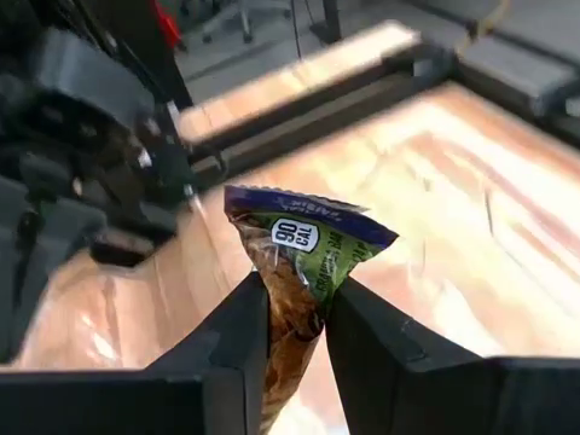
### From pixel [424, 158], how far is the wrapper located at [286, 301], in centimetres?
32

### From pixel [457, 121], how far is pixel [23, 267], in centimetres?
39

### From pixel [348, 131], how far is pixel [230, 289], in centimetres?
23

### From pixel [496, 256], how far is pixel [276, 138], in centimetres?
25

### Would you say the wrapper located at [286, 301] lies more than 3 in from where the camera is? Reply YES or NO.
YES

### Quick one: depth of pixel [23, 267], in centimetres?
18

